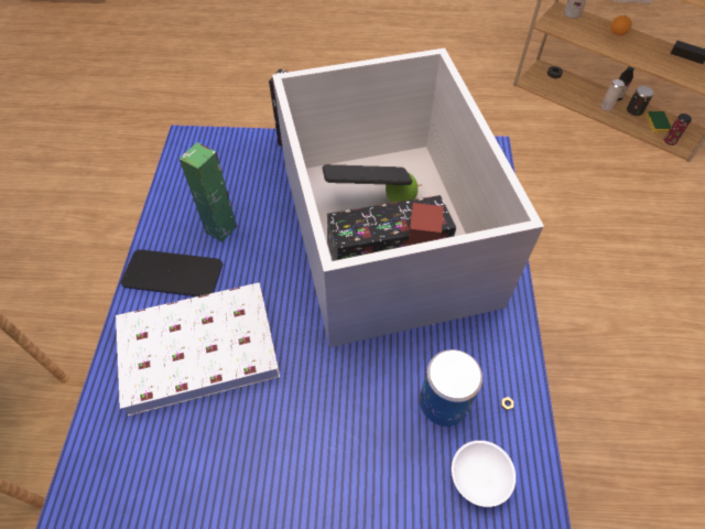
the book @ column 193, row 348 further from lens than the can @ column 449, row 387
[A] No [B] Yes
B
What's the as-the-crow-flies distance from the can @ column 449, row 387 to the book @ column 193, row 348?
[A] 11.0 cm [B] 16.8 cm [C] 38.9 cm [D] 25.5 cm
C
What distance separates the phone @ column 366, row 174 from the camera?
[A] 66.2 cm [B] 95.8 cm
B
